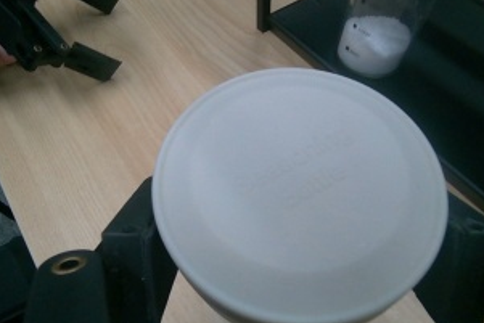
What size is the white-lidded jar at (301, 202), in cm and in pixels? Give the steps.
Actual size ≈ 6.2 cm
Edges: (220, 85), (379, 313)
Apparent size = √((379 − 220)² + (313 − 85)²) = 278 px
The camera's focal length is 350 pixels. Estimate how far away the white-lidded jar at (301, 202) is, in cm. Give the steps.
Distance = focal length × actual size ÷ apparent size = 350 × 6.2 ÷ 278 = 7.8 cm
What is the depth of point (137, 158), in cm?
26.7
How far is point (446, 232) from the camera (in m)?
0.07
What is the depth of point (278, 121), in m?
0.08
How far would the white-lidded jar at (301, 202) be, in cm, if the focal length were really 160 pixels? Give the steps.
Distance = focal length × actual size ÷ apparent size = 160 × 6.2 ÷ 278 = 3.6 cm
